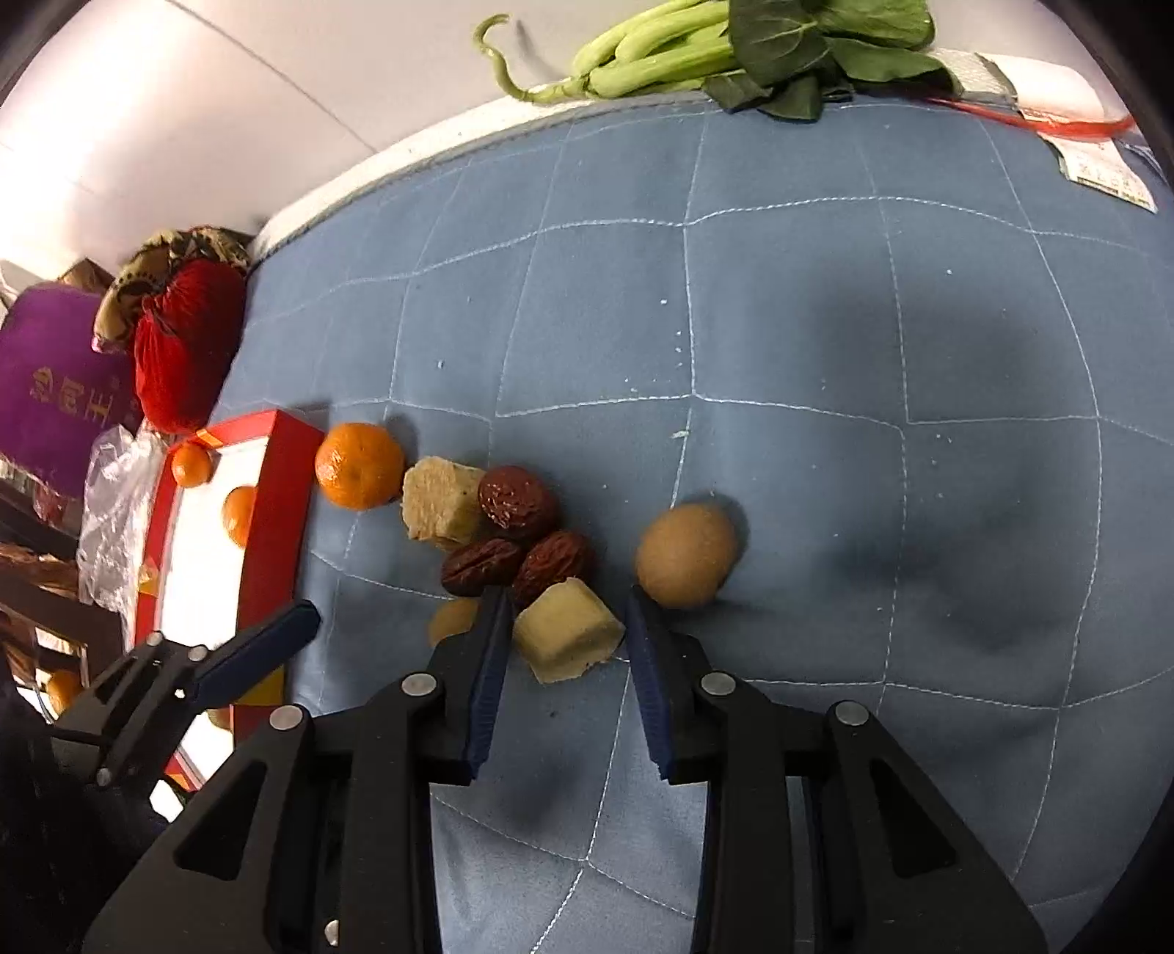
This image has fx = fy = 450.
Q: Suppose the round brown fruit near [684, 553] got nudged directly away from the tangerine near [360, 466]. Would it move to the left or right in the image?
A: right
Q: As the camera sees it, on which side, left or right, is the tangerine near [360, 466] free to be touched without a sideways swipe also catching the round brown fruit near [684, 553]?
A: left
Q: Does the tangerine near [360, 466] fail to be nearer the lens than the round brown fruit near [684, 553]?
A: yes
